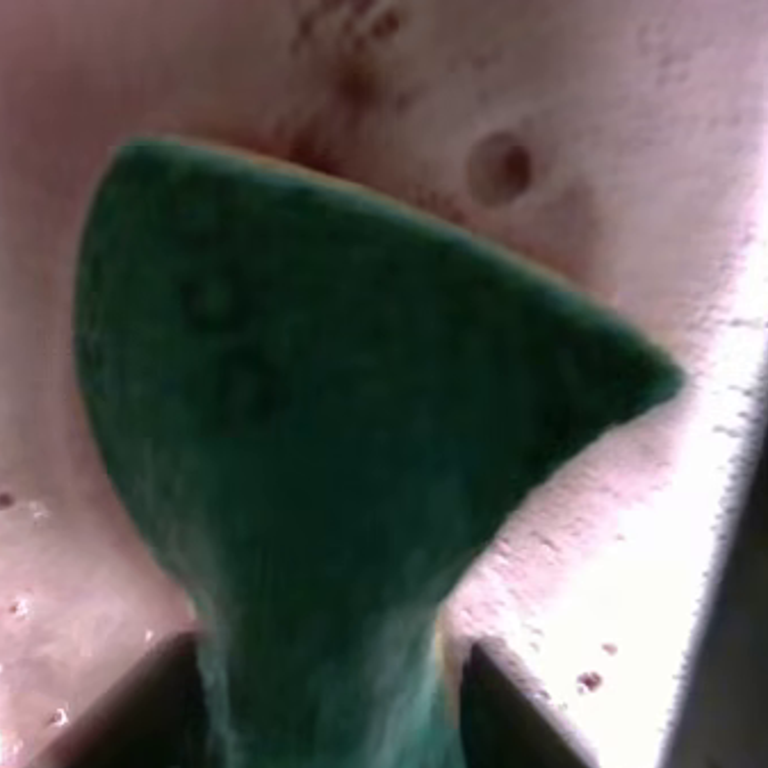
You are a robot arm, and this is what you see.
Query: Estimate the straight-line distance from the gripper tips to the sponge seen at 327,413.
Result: 4cm.
